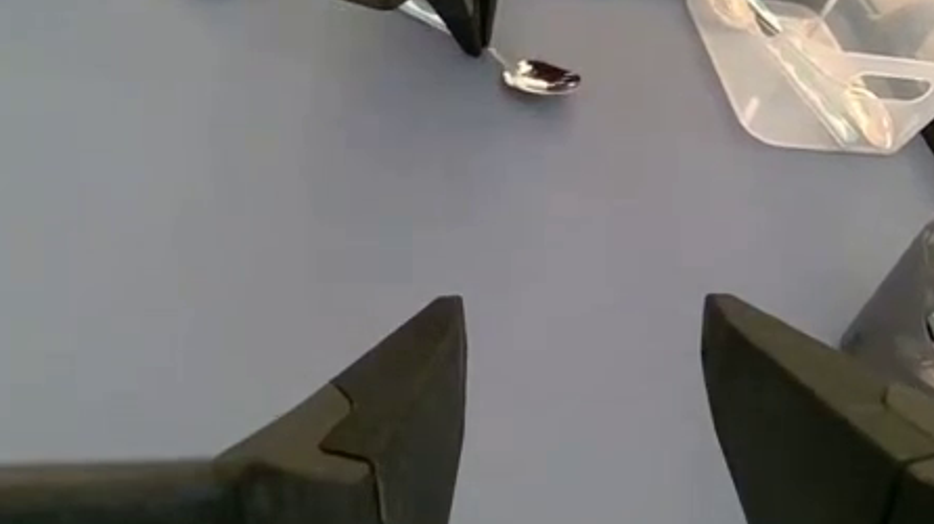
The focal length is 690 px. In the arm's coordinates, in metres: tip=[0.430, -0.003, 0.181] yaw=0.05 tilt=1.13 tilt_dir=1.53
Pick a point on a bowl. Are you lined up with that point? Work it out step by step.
Bowl: at (541, 76)
Spot straight below the gripper: below the picture
Gap right in the picture: about 0.039 m
Gap up in the picture: about 0.310 m
Picture right, in the arm's axes = (cos(yaw), sin(yaw)) = (cos(0.05), sin(0.05)) = (0.999, 0.050)
Picture up, in the arm's axes = (-sin(yaw), cos(yaw)) = (-0.050, 0.999)
Move = gap right * picture right + gap up * picture up = 0.039 * (0.999, 0.050) + 0.310 * (-0.050, 0.999) = (0.023, 0.312) m
Target = tip + move = (0.430, -0.003) + (0.023, 0.312) = (0.453, 0.309) m
Length of the move = sqrt(0.023^2 + 0.312^2) = 0.313 m
Lined up (within 0.02 m)? 0.313 >= 0.02, so no
